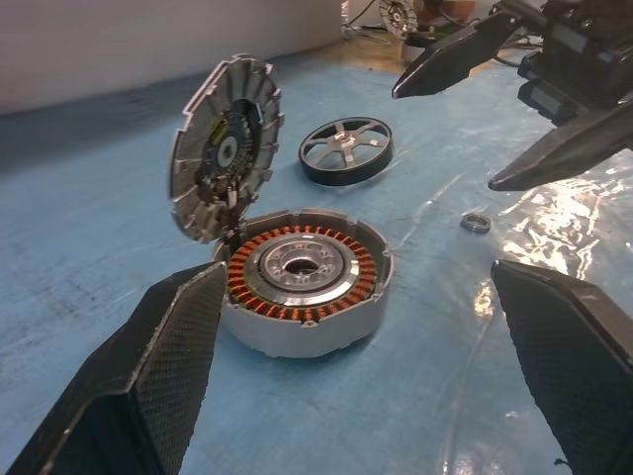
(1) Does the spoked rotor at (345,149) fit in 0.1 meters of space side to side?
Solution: yes
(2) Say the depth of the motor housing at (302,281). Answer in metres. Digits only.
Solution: 0.189
